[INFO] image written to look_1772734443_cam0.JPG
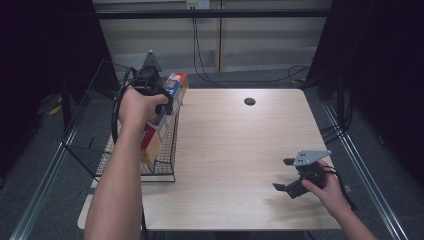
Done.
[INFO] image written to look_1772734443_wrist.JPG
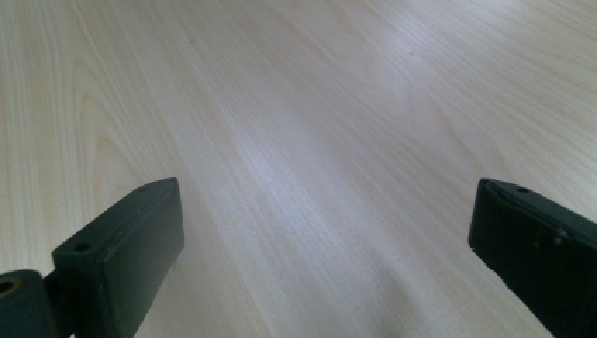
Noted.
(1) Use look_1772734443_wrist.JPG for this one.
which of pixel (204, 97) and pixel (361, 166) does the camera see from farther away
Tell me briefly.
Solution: Farther: pixel (204, 97)
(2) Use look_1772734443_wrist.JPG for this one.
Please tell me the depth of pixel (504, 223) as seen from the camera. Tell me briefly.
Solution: Roughly 8.0 centimeters.
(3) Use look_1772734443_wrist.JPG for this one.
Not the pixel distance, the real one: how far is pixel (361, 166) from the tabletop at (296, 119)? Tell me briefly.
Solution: Straight line: 4.9 centimeters.
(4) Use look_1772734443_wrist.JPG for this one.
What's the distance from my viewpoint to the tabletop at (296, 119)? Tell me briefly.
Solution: Looks like 18.4 centimeters.
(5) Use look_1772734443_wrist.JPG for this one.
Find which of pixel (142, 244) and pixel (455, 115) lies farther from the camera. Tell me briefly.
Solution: Pixel (455, 115) is more distant.
